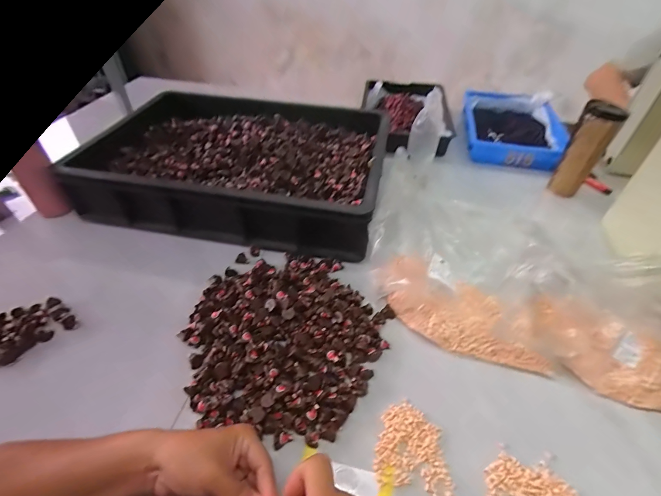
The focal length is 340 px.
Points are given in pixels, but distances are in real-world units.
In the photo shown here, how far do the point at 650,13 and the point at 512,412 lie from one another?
2.175 metres

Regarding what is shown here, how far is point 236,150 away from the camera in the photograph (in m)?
0.729

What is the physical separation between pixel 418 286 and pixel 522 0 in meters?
1.946

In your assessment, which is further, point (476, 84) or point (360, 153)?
point (476, 84)

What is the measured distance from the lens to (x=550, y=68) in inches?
73.28

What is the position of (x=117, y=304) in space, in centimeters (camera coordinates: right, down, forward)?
(-47.3, 12.6, 76.2)

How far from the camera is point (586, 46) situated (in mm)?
1770

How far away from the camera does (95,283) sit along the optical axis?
29.49 inches

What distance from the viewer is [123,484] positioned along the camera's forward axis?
34.0 cm

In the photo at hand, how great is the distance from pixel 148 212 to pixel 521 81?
208.4 centimetres

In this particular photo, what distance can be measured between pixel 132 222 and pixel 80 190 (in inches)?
4.16

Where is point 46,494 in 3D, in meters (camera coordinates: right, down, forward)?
(-0.277, 0.240, 0.334)

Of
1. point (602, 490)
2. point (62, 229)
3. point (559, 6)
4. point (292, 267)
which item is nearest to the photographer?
point (602, 490)

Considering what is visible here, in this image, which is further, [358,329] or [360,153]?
[360,153]

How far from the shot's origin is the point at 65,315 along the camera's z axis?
20.81 inches

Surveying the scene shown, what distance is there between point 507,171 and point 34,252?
3.602 feet

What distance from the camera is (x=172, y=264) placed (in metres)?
0.714

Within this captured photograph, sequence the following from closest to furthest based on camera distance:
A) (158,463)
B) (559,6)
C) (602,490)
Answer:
(158,463) < (602,490) < (559,6)

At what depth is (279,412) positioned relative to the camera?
423mm

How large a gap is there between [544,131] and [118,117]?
1075mm

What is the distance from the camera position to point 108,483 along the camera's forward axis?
1.111ft

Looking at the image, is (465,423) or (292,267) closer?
(465,423)

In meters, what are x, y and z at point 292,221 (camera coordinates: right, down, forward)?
(-0.065, -0.045, 0.578)
